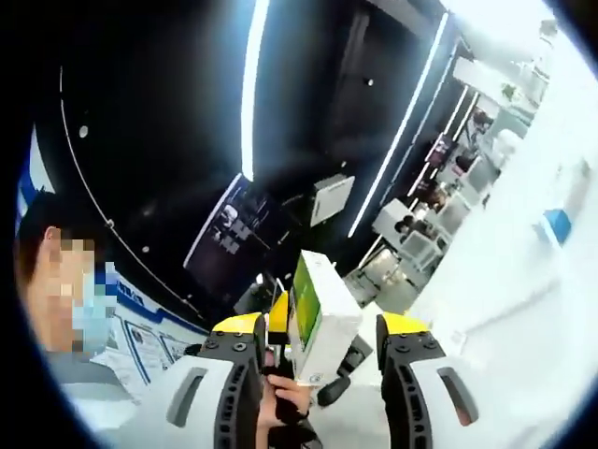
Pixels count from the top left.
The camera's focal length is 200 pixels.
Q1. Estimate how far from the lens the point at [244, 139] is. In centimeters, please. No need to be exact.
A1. roughly 170 cm

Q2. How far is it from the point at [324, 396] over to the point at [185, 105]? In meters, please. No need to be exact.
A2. roughly 2.10 m

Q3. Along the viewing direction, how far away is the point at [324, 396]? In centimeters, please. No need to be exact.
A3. roughly 33 cm

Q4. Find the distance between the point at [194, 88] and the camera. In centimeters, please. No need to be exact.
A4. roughly 115 cm

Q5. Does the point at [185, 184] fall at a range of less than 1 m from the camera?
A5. no

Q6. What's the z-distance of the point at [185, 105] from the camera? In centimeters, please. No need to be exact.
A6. roughly 120 cm

